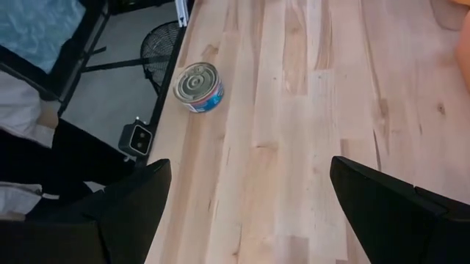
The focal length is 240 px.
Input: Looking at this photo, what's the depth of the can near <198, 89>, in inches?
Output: I'd say 16.2 in.
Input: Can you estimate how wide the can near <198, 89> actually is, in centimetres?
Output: About 8.1 cm.
